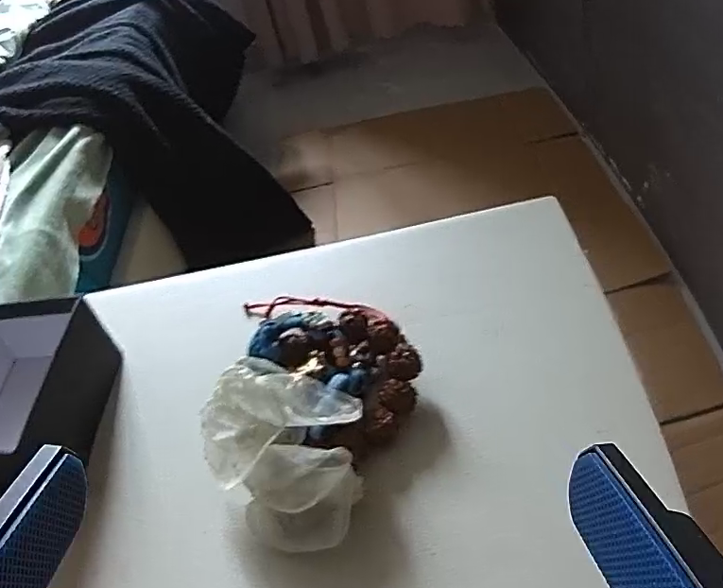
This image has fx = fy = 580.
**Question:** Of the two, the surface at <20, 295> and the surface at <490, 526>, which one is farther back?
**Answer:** The surface at <20, 295>.

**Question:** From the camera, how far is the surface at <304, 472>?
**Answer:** ~9.8 in.

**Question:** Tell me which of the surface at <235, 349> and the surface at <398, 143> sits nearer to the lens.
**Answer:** The surface at <235, 349>.

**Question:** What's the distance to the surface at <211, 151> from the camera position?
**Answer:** ~34.7 in.

